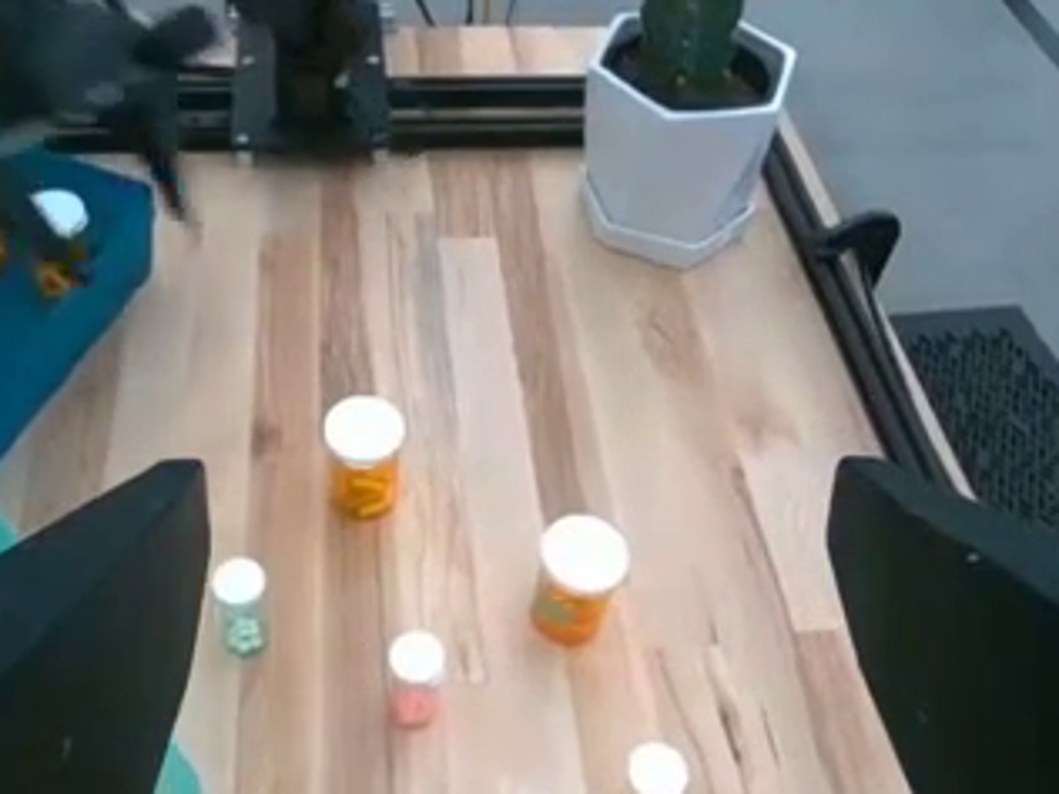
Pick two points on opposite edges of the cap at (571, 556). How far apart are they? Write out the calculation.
Real size ≈ 4.6 cm
Opposite edges: (541, 556), (628, 556)
Size in the image = 628 − 541 = 87 px
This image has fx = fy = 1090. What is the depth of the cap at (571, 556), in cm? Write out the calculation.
Depth = focal length × real size ÷ size in the image = 1090 × 4.6 ÷ 87 = 57.6 cm
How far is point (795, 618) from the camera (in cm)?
61.7
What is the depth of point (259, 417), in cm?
70.5
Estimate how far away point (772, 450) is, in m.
0.701
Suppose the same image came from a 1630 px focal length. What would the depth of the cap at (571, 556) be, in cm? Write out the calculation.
Depth = focal length × real size ÷ size in the image = 1630 × 4.6 ÷ 87 = 86.2 cm
